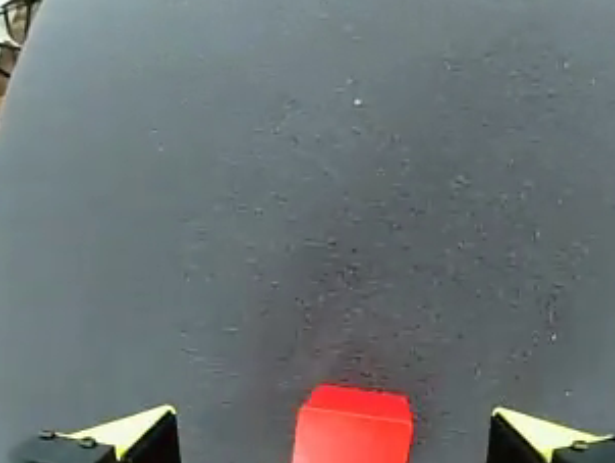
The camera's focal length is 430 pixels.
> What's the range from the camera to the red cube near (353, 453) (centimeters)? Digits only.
10.2
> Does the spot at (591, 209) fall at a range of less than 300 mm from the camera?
yep
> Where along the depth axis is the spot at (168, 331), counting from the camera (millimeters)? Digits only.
148
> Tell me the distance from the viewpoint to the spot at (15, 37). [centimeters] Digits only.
93.8
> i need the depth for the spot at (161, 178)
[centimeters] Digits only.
15.8
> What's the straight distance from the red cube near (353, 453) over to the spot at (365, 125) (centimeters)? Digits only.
10.7
